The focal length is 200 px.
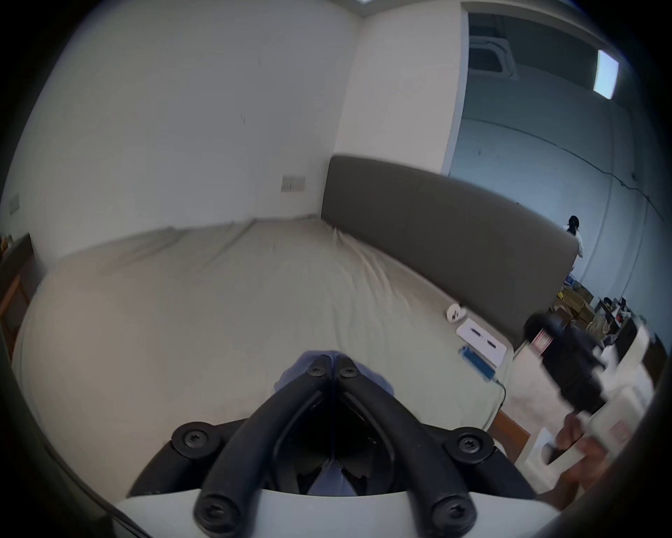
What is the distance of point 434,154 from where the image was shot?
0.773 m

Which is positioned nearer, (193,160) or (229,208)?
(193,160)

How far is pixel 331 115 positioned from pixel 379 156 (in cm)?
53.7

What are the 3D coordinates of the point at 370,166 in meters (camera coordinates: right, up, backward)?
(0.189, 0.581, -1.012)

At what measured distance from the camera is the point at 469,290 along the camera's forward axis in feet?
2.379

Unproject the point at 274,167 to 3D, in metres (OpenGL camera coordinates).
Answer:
(-0.392, 0.657, -1.128)

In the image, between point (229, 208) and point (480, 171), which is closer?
point (229, 208)

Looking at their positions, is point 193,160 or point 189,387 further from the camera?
point 193,160

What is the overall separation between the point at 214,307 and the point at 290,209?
3.285 ft

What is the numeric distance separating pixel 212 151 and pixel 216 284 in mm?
795

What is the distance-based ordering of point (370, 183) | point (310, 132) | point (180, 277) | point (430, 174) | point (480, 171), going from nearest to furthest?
point (180, 277)
point (430, 174)
point (370, 183)
point (310, 132)
point (480, 171)

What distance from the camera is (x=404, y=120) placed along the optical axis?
830mm

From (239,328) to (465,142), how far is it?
5.221 metres

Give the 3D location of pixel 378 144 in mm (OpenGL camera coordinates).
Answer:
(243, 729, -998)

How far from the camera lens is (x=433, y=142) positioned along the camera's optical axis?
2.481 feet

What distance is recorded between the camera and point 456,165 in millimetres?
3637

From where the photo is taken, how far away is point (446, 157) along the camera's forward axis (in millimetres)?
753

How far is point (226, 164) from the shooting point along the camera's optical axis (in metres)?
0.931

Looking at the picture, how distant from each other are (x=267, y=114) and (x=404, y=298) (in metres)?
1.248

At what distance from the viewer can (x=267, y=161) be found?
3.531 ft

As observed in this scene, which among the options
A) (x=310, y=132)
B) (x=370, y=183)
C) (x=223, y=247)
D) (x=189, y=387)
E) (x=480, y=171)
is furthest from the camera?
(x=480, y=171)

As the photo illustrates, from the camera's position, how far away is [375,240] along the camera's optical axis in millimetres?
1092

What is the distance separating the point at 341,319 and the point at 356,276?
0.920 ft
